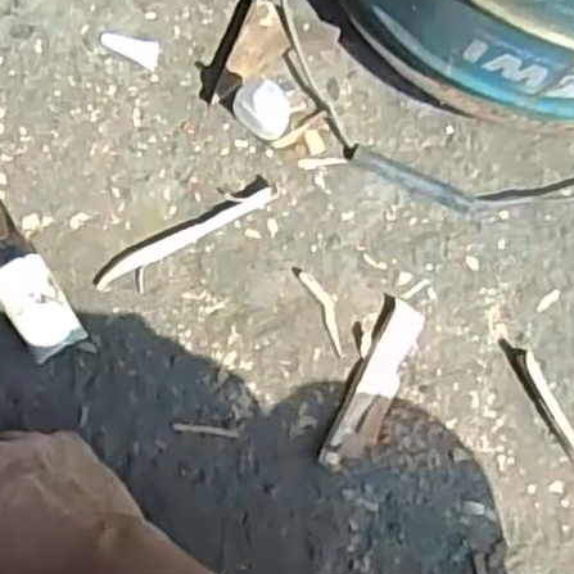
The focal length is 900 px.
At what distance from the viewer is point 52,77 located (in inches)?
21.18

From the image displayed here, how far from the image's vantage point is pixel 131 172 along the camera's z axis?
1.772 ft

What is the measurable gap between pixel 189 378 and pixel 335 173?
0.15m

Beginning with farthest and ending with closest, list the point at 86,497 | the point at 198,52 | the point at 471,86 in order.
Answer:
the point at 198,52
the point at 471,86
the point at 86,497

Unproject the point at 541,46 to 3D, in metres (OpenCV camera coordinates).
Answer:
(0.118, -0.113, 0.430)

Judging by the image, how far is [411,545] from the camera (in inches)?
21.55

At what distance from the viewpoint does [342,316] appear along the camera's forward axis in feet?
1.80

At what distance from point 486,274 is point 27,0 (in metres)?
0.33

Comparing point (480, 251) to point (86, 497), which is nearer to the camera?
point (86, 497)

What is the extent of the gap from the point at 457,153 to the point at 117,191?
20.9 cm

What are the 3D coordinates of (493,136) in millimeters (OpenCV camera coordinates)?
(126, -93, 564)

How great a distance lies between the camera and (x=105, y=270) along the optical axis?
0.54m

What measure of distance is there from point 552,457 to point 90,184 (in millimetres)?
320

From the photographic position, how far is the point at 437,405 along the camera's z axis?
1.808ft

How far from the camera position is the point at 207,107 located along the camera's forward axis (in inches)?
21.47

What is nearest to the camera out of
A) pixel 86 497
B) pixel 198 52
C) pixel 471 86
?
pixel 86 497

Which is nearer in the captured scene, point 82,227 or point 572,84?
point 572,84

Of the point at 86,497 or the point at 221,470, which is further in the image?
the point at 221,470

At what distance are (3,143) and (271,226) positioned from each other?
173 mm

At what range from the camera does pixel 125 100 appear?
54.2cm

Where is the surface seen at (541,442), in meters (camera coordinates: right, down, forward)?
(0.149, 0.091, 0.557)

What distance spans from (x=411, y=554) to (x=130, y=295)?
0.738 ft

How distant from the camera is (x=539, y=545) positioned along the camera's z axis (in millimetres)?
553
